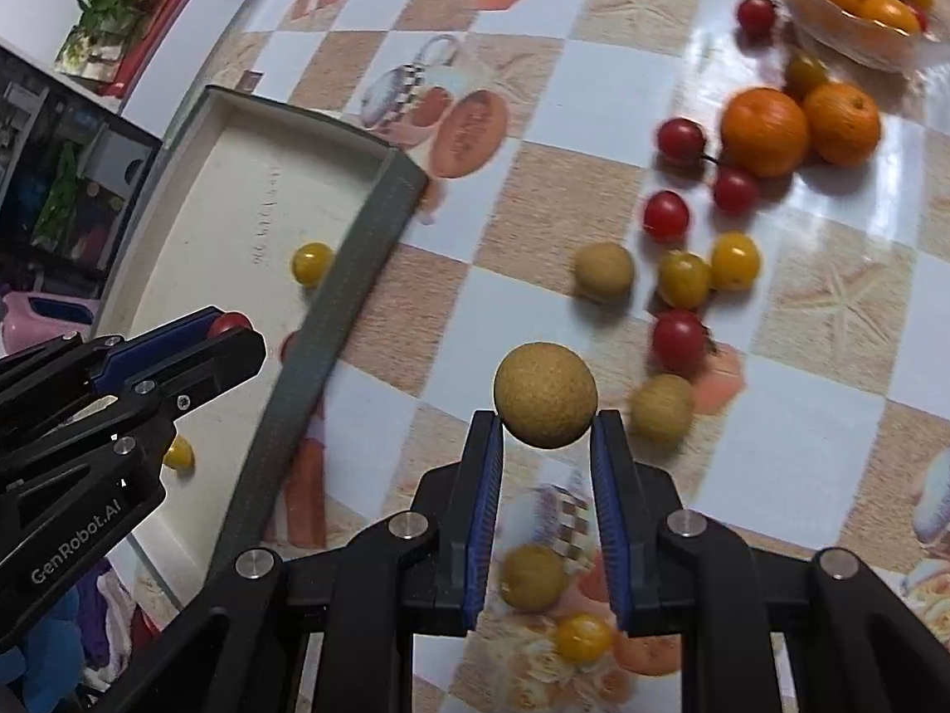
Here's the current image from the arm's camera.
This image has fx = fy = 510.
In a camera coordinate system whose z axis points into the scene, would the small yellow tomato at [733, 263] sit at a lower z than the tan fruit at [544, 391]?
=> No.
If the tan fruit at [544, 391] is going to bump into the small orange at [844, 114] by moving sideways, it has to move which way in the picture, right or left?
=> Right.
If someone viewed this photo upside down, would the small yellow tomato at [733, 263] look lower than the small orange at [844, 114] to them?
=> No.
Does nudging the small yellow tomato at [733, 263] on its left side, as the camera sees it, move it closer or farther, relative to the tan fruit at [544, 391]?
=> Farther.
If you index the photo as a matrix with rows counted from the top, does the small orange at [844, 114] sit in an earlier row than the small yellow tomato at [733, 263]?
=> Yes.
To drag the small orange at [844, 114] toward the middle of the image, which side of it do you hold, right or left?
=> Left.
